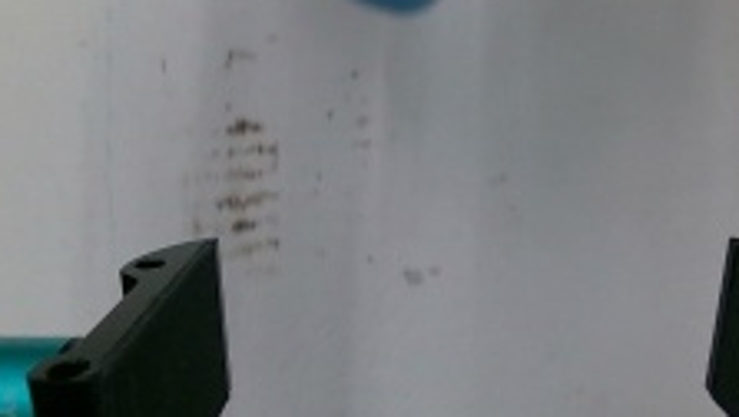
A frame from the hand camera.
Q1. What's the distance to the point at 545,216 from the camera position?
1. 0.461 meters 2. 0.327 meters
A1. 2.

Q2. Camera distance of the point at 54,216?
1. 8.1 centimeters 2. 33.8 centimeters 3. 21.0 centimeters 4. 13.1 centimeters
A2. 2.

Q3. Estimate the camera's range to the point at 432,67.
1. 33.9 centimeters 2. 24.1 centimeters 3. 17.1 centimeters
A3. 1.

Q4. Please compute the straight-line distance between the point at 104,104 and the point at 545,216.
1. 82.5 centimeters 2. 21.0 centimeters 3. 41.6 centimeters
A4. 2.

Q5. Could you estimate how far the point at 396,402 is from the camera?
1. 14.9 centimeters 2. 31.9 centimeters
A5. 2.

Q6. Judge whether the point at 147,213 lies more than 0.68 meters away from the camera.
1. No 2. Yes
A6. 1.

